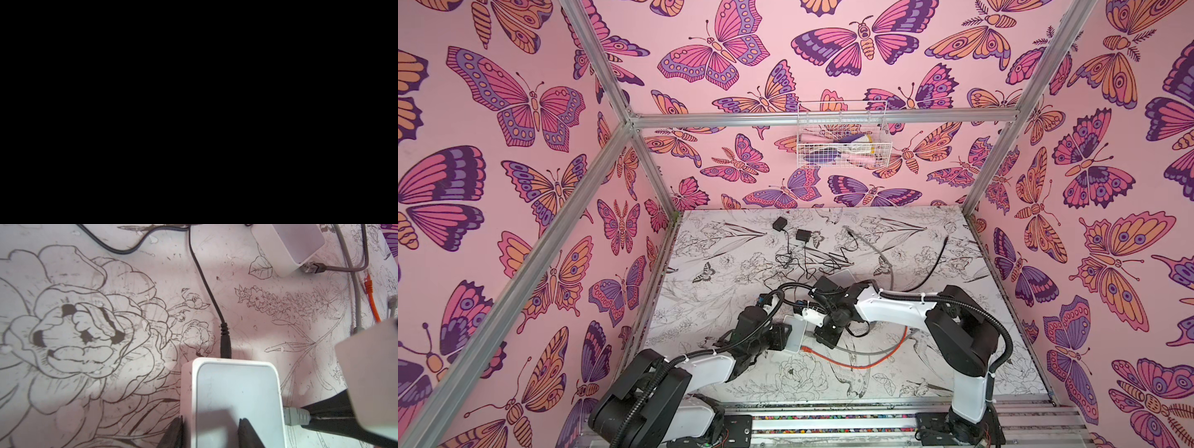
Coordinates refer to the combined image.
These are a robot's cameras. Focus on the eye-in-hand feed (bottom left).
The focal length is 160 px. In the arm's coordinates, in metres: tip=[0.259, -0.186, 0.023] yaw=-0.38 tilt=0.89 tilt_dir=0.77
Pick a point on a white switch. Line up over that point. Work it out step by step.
White switch: pixel (238, 392)
Spot straight below the gripper: (209, 429)
Error right in the picture ≈ 0.015 m
Error up in the picture ≈ 0.019 m
Picture right, in the arm's axes = (cos(yaw), sin(yaw)) = (cos(-0.38), sin(-0.38)) = (0.929, -0.371)
Picture up, in the arm's axes = (-sin(yaw), cos(yaw)) = (0.371, 0.929)
Move = error right * picture right + error up * picture up = 0.015 * (0.929, -0.371) + 0.019 * (0.371, 0.929) = (0.021, 0.012) m
New position = tip + move = (0.259, -0.186) + (0.021, 0.012) = (0.280, -0.174) m
Distance to move = sqrt(0.021^2 + 0.012^2) = 0.024 m
Lined up to begin with (within 0.02 m)? 0.024 >= 0.02, so no
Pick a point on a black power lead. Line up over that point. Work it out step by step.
Black power lead: pixel (224, 342)
Spot straight below the gripper: (209, 429)
Error right in the picture ≈ 0.017 m
Error up in the picture ≈ 0.053 m
Picture right, in the arm's axes = (cos(yaw), sin(yaw)) = (cos(-0.38), sin(-0.38)) = (0.929, -0.371)
Picture up, in the arm's axes = (-sin(yaw), cos(yaw)) = (0.371, 0.929)
Move = error right * picture right + error up * picture up = 0.017 * (0.929, -0.371) + 0.053 * (0.371, 0.929) = (0.035, 0.043) m
New position = tip + move = (0.259, -0.186) + (0.035, 0.043) = (0.294, -0.143) m
Distance to move = sqrt(0.035^2 + 0.043^2) = 0.055 m
Lined up to begin with (within 0.02 m)? 0.055 >= 0.02, so no
